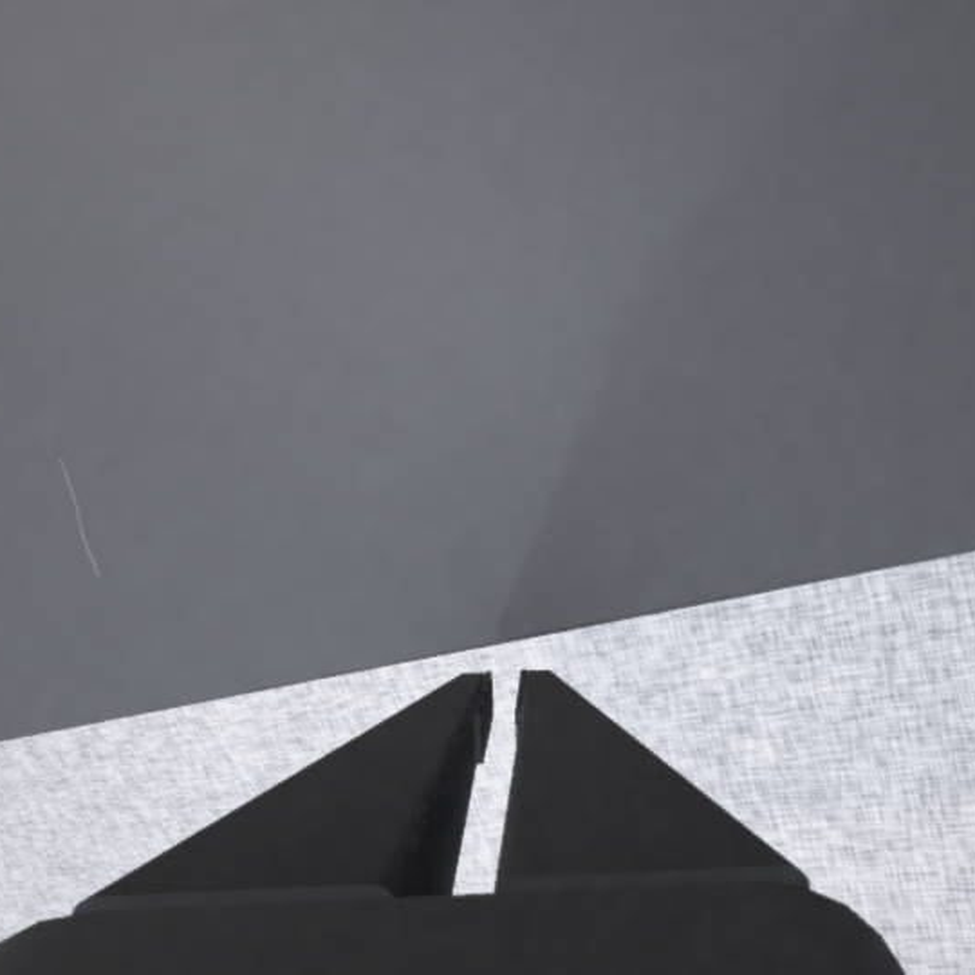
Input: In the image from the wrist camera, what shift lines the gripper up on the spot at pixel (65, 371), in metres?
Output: Left 0.109 m, up 0.070 m
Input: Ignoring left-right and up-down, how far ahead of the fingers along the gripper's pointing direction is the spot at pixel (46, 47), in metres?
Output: ~0.013 m
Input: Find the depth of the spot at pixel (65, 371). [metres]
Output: ~0.139 m
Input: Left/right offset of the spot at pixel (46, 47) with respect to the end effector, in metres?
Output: Left 0.096 m
